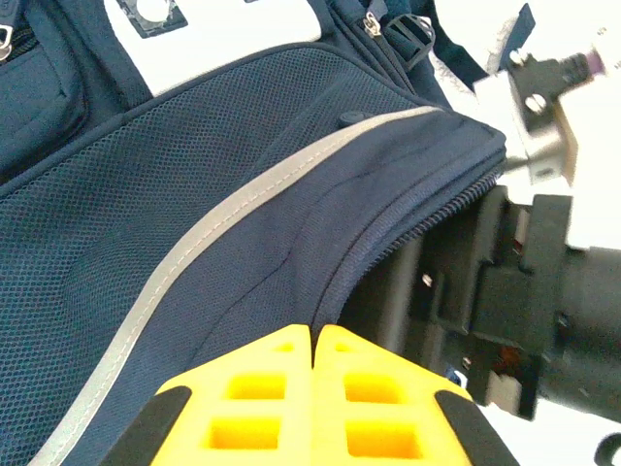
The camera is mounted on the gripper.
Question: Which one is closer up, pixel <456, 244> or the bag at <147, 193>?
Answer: Pixel <456, 244>.

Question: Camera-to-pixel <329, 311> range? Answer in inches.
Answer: ~3.8 in.

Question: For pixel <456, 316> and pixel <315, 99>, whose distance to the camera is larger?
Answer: Pixel <315, 99>.

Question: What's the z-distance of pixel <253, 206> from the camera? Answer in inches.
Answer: ~6.0 in.

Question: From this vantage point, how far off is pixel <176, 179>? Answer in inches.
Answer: ~6.5 in.

